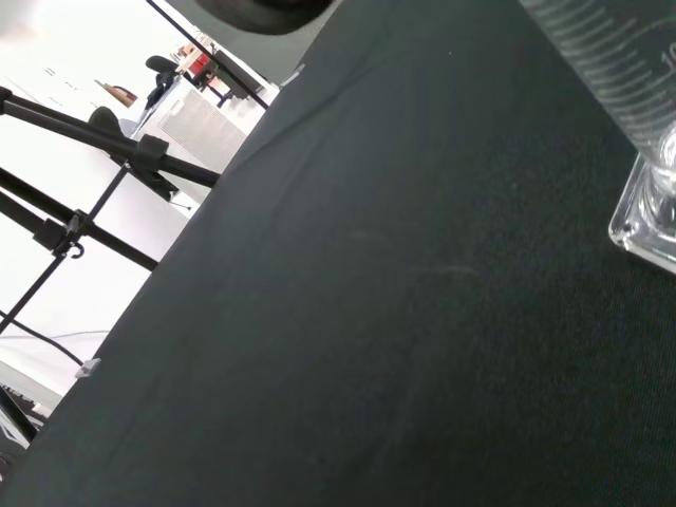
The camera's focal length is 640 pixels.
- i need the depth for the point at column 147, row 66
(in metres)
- 5.865m
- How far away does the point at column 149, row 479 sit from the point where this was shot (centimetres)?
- 33.0cm
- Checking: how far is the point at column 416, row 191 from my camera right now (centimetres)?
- 31.4cm
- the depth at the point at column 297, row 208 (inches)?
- 17.4in
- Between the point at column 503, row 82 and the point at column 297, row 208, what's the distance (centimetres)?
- 17.2cm
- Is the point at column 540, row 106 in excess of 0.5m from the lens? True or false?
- False
